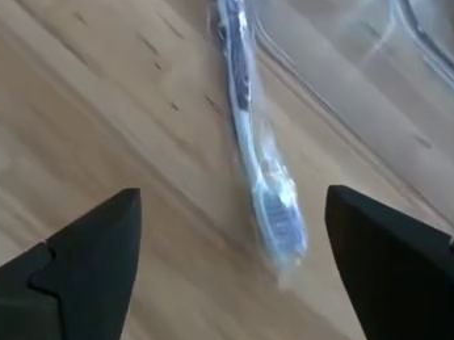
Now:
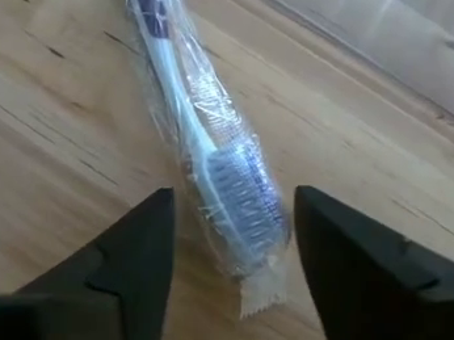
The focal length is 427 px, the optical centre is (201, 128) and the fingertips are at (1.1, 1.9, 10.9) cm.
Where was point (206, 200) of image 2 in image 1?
[260, 221]
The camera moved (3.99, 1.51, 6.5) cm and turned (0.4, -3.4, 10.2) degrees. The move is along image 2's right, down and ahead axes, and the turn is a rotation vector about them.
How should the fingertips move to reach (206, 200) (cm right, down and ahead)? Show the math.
Same point in image 1: (260, 221)
Lens distortion: small
With the camera's turn undone = (260, 221) rotated by (-0.4, 3.4, -10.2) degrees = (302, 211)
Parallax in x = 302 - 206 = 96 px
Pixels from centre = 302 - 201 = 101 px
Depth = (focal length × move right - pixels from centre × move ahead) / parallax = (427 × 3.99 - 101 × 6.5) / 96 = (1703.73 - 656.5) / 96 = 1047.23 / 96 = 10.9 cm
Right of the camera = (x - centre x) × depth / focal length = (206 - 201) × 10.9 / 427 = 0.1 cm
Down from the camera = (y - centre y) × depth / focal length = (200 - 128) × 10.9 / 427 = 1.8 cm
From the fingertips = (right, down, depth) - fingertips = (0.1, 1.8, 10.9) - (1.1, 1.9, 10.9) = (-1.0, -0.1, 0.0) cm
Between the fingers? yes
